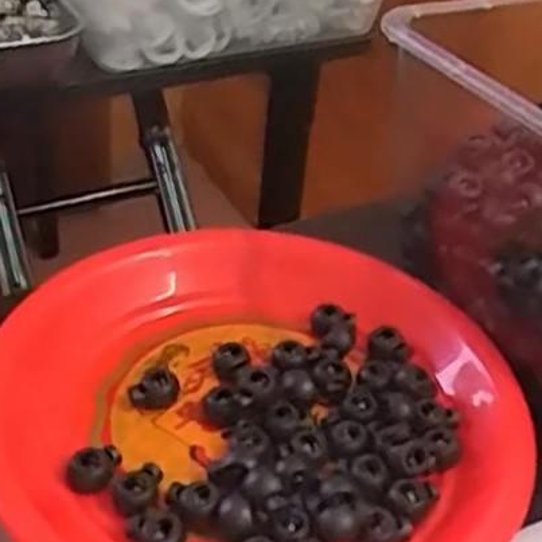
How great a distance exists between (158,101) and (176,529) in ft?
1.982

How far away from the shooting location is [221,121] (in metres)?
2.170

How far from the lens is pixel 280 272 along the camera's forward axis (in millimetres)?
497

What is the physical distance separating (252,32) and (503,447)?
1.452ft

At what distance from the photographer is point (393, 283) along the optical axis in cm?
48.9

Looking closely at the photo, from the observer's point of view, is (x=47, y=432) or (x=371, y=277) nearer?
(x=47, y=432)

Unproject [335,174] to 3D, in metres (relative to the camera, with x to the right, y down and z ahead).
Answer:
(0.063, -0.094, 0.918)

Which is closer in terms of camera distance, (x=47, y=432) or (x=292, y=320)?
(x=47, y=432)

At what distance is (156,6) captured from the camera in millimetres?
705

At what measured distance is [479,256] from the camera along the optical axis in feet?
1.472

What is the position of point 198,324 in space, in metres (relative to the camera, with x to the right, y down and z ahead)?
(-0.037, 0.027, 0.480)

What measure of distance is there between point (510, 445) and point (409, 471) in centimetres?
4.6

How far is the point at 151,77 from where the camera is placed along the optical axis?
2.373 ft

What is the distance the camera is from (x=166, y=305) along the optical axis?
485mm

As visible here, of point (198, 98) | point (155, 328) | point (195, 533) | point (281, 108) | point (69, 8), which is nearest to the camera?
point (195, 533)

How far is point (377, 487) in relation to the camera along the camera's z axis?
39.1cm

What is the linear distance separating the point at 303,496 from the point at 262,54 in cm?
46.7

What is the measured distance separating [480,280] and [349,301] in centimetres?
7.0

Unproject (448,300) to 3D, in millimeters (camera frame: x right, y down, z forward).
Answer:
(89, 15, 480)

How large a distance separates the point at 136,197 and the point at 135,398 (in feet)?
1.536

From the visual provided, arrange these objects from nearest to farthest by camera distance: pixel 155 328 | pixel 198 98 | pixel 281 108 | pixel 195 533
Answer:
pixel 195 533 → pixel 155 328 → pixel 281 108 → pixel 198 98

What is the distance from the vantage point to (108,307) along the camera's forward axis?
1.542ft
